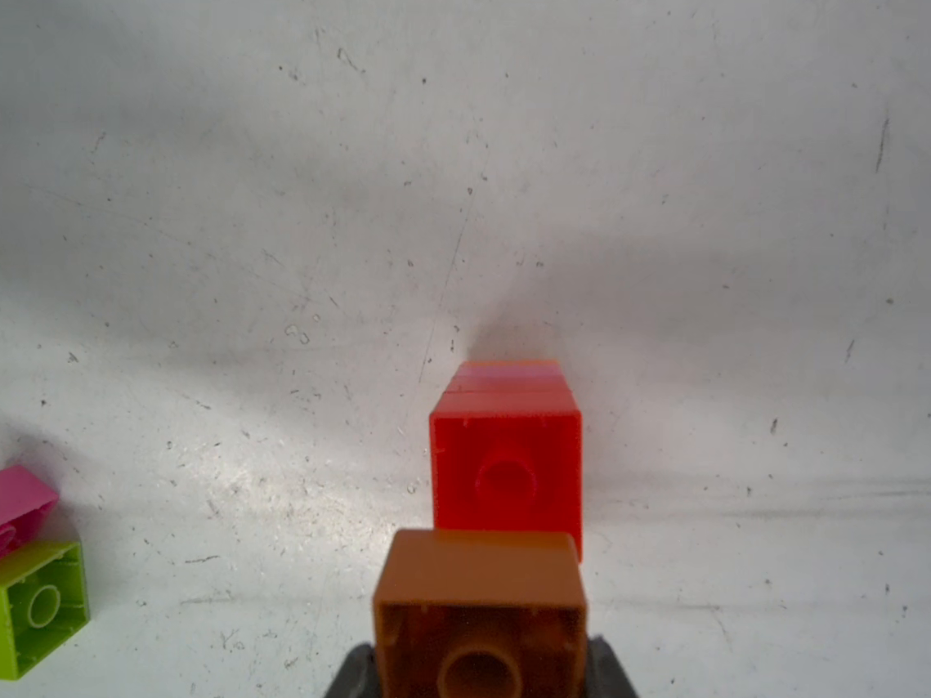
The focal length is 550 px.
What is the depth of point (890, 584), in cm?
18.6
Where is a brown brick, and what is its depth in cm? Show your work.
Position in the image: (480, 663)
Edges: (376, 656), (584, 661)
Apparent size = √((584 − 376)² + (661 − 656)²) = 208 px
Real size ≈ 3.2 cm
Distance from the camera = focal length × real size / apparent size = 550 × 3.2 / 208 = 8.5 cm
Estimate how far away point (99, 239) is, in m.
0.187
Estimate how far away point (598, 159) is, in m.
0.174
